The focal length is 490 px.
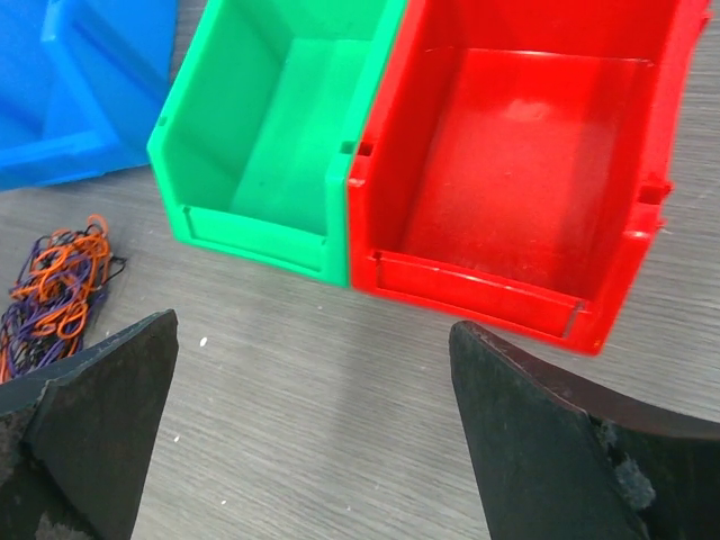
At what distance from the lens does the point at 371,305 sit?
0.284 metres

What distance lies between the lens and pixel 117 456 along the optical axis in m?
0.103

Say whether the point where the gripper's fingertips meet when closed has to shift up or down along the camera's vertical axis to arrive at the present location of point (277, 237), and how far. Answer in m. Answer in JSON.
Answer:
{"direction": "up", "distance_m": 0.035}

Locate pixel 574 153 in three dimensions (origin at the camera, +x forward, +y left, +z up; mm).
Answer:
(274, -116, 63)

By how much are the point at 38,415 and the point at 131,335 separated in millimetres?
43

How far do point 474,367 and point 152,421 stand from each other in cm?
8.6

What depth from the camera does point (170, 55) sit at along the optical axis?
0.377 metres

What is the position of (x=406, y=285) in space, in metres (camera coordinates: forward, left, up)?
(0.244, -0.022, -0.008)

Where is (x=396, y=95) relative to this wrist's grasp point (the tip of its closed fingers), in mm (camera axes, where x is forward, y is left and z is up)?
(77, -32, 98)

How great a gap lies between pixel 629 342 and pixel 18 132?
0.456 meters

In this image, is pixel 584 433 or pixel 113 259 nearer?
pixel 584 433

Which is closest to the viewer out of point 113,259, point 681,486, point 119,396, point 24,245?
point 681,486

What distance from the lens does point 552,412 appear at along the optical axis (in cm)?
8.7

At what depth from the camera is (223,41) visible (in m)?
0.279

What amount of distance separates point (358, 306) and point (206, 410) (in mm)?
115

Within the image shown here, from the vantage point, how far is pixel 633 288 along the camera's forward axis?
9.87 inches

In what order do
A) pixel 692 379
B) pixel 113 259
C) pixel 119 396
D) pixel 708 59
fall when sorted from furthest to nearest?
pixel 113 259 → pixel 708 59 → pixel 692 379 → pixel 119 396

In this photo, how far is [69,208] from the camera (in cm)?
37.2

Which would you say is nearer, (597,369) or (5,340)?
(597,369)

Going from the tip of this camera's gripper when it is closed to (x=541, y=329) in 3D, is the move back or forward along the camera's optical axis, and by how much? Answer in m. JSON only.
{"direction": "forward", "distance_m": 0.082}

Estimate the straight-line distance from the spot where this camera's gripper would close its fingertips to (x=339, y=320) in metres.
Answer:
0.140

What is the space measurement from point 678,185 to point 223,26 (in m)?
0.260

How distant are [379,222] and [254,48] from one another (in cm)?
15.4

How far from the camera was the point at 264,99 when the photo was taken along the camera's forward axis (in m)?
0.331

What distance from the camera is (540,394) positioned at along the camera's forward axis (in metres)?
0.091

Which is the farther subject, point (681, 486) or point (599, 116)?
point (599, 116)

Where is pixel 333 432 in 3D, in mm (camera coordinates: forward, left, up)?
(271, 15, -91)
